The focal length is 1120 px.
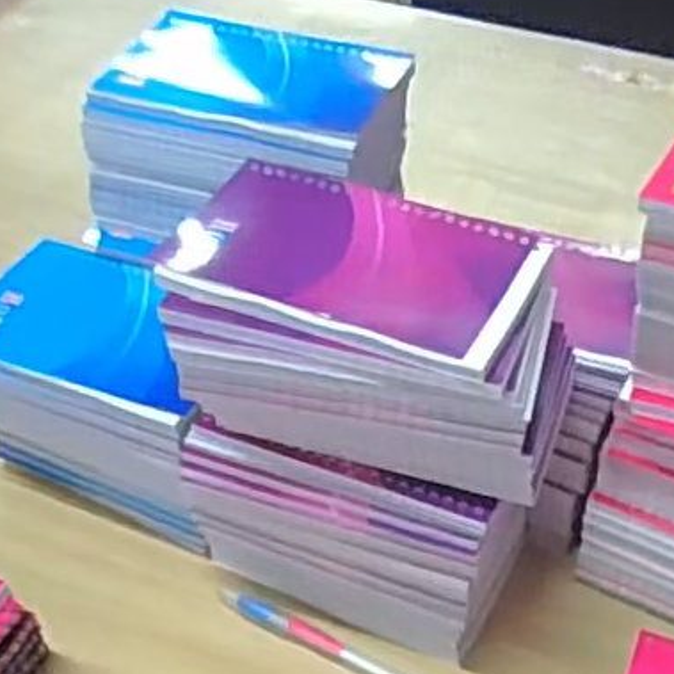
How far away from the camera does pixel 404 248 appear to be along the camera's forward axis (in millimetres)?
432

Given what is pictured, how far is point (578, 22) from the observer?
2.511 m

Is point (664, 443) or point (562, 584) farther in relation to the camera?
point (562, 584)

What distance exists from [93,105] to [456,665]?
0.306 meters

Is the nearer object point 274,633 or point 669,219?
point 669,219

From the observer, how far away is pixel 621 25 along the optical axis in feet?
8.088

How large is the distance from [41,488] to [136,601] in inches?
3.98

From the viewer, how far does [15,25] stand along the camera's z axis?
1.029 meters

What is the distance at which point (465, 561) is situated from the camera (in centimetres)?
43.8

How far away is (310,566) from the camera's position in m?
0.502

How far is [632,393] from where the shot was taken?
46.3cm

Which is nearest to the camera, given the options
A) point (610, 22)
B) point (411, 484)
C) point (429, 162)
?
point (411, 484)

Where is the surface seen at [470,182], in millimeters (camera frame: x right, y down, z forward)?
(92, -106, 767)

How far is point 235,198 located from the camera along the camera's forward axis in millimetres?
467

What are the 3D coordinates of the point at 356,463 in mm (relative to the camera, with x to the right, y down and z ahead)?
(8, 50, 446)

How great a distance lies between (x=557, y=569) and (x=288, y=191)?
225 mm

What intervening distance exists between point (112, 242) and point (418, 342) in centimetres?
22.7

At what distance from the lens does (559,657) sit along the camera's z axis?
19.57 inches

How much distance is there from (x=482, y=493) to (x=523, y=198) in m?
0.378

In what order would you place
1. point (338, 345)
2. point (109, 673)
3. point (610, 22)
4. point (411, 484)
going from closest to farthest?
point (338, 345)
point (411, 484)
point (109, 673)
point (610, 22)

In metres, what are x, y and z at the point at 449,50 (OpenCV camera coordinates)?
(0.094, -0.239, 0.935)

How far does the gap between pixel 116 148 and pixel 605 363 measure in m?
0.246
